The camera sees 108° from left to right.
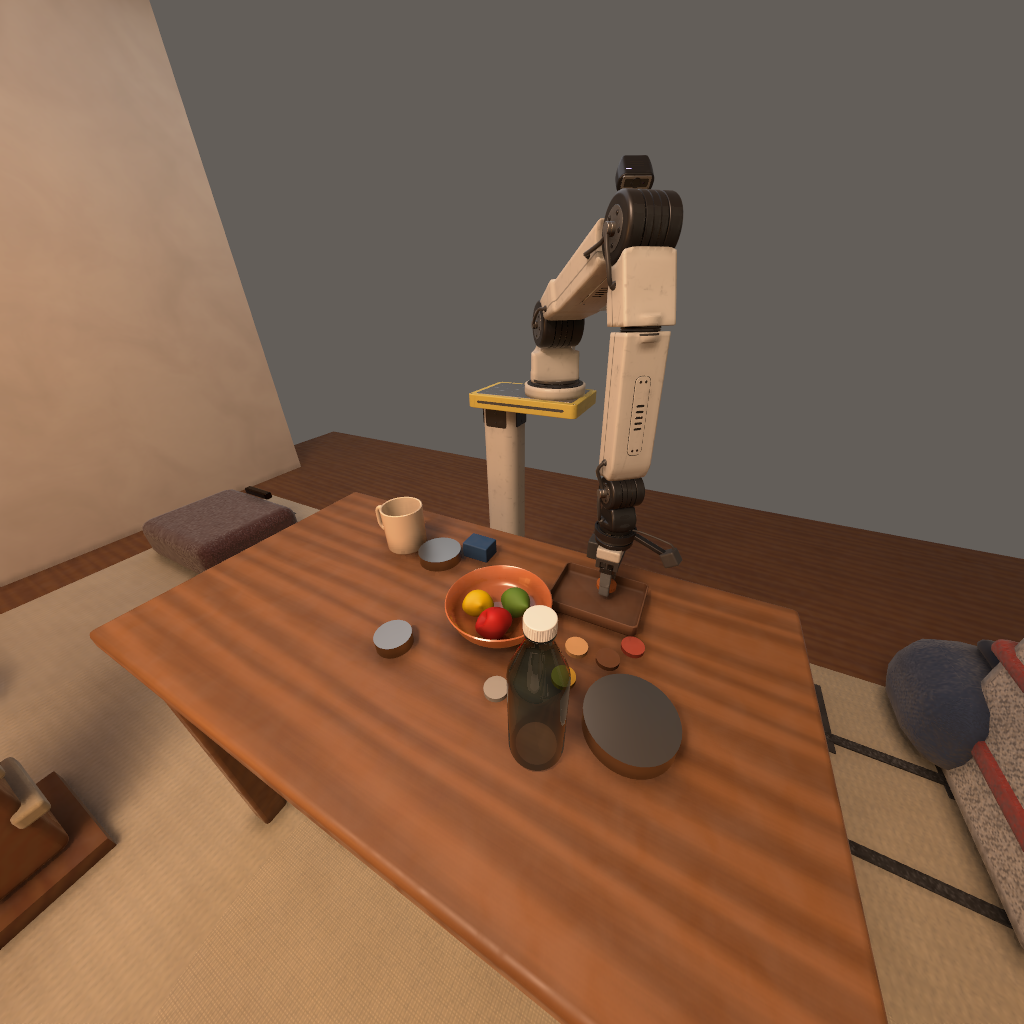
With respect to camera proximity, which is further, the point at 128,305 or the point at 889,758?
the point at 128,305

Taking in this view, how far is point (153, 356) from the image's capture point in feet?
7.05

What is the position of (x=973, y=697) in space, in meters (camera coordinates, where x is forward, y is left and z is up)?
(0.972, -1.218, -0.489)

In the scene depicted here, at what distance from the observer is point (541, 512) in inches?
94.35

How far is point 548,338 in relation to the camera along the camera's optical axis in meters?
0.74

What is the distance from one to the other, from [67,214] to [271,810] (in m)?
2.79

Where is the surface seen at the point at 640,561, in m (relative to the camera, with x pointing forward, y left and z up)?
(1.939, -0.676, -0.261)

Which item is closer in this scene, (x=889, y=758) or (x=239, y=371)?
(x=889, y=758)

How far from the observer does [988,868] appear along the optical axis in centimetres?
86.0

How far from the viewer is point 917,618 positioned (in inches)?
61.98

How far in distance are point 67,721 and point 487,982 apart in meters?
1.53

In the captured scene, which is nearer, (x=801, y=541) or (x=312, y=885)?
(x=312, y=885)

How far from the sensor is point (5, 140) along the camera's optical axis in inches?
62.32

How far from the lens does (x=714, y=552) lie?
6.555ft

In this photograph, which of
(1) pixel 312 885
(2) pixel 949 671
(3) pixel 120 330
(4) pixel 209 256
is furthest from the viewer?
(4) pixel 209 256

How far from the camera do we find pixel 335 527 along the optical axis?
0.92 metres

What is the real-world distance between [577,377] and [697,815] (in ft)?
2.49

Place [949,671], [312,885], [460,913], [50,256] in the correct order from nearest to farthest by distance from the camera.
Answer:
1. [460,913]
2. [312,885]
3. [949,671]
4. [50,256]

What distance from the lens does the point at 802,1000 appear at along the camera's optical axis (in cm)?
29.4

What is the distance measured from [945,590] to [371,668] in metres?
2.52

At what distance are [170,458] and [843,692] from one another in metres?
3.60

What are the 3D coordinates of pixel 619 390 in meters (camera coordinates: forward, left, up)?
(0.494, -0.144, 0.163)

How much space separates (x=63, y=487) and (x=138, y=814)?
1.91m
